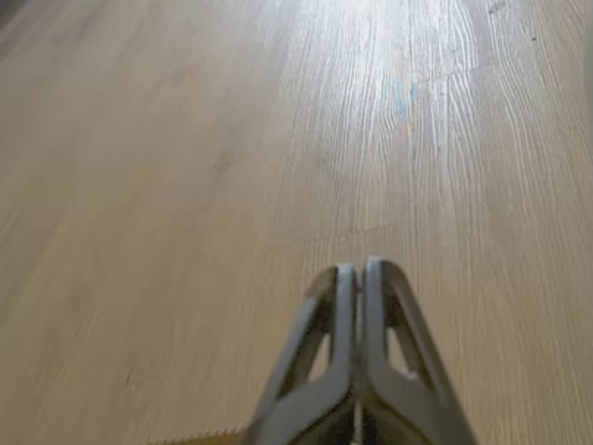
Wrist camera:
Quick one: how much further out is the spot at column 247, row 0 than the spot at column 461, row 131?
23.3 inches
Quick one: how much further out is the spot at column 303, row 82 than the spot at column 166, row 328?
11.8 inches
Depth estimate for the spot at column 479, row 121, please.
35.1 inches
